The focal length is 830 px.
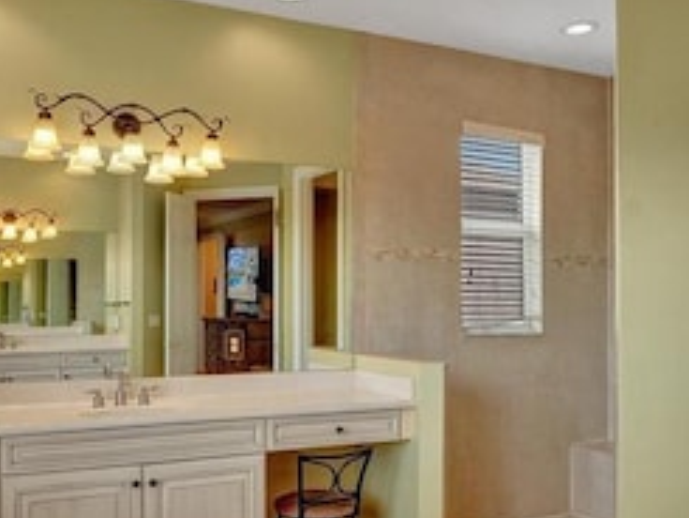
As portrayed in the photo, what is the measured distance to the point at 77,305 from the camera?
11.1ft

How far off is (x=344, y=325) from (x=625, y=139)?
148cm

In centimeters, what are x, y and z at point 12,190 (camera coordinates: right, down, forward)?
(-135, -28, 329)

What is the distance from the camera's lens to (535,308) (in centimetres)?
455

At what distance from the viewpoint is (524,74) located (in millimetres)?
4561

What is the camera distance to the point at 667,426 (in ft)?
10.9

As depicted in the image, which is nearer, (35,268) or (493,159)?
(35,268)

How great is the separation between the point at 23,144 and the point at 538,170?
8.84ft

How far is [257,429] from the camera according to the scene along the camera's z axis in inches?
128

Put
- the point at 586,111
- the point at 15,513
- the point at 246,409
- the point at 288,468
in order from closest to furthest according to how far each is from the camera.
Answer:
1. the point at 15,513
2. the point at 246,409
3. the point at 288,468
4. the point at 586,111

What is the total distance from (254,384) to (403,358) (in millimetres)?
726

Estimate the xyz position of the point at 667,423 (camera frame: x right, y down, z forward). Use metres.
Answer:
(1.26, 0.65, 3.31)

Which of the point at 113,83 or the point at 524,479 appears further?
the point at 524,479

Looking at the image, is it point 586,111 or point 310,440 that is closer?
point 310,440

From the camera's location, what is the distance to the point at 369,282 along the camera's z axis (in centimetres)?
398

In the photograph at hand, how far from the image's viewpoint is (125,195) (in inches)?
137

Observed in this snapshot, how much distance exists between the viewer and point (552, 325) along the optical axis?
15.0 feet

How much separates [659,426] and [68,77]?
9.05 ft

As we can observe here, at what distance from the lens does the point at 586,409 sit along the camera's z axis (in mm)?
4685

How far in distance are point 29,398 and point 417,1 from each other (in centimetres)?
234

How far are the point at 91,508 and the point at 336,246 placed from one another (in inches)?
65.4

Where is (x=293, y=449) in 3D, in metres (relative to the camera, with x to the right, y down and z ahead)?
(-0.21, 0.78, 3.35)

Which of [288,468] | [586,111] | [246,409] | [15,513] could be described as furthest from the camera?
[586,111]
